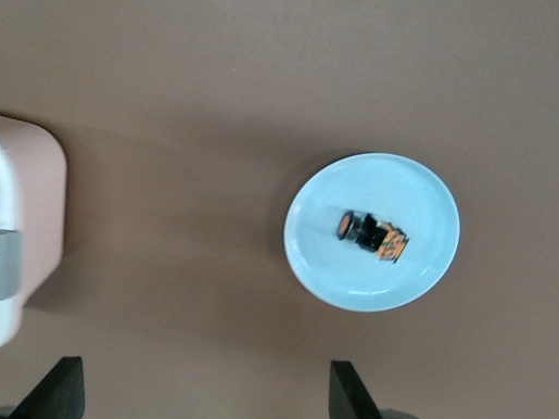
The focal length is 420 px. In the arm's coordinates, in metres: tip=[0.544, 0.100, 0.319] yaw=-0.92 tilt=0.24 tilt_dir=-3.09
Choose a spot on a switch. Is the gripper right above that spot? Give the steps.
Switch: pixel (372, 233)
Going straight down, the gripper lands at: (264, 181)
Offset right in the picture: about 0.116 m
Offset up in the picture: about -0.047 m
Picture right, in the arm's axes = (cos(yaw), sin(yaw)) = (cos(-0.92), sin(-0.92)) = (0.606, -0.796)
Picture up, in the arm's axes = (-sin(yaw), cos(yaw)) = (0.796, 0.606)
Move = offset right * picture right + offset up * picture up = 0.116 * (0.606, -0.796) + (-0.047) * (0.796, 0.606) = (0.033, -0.121) m
Goal = tip + move = (0.544, 0.100) + (0.033, -0.121) = (0.577, -0.021) m
Distance to move = sqrt(0.033^2 + (-0.121)^2) = 0.125 m
Lined up (within 0.02 m)? 0.125 >= 0.02, so no
